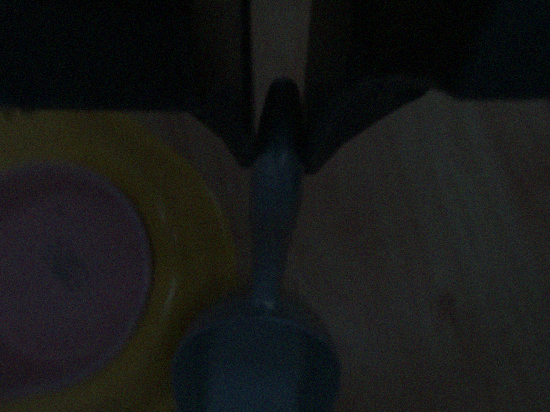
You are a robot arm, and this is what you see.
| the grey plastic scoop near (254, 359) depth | 18.4 cm |
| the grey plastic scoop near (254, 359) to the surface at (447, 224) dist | 15.7 cm |
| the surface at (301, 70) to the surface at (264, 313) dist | 18.9 cm |
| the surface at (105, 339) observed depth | 21.4 cm |
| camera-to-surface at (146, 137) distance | 25.6 cm |
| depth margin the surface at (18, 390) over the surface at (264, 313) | 2.6 cm |
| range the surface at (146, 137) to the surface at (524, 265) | 26.8 cm |
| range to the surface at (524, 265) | 24.5 cm |
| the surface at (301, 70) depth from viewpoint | 27.5 cm |
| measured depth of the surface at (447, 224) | 25.1 cm |
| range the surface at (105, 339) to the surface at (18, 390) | 4.7 cm |
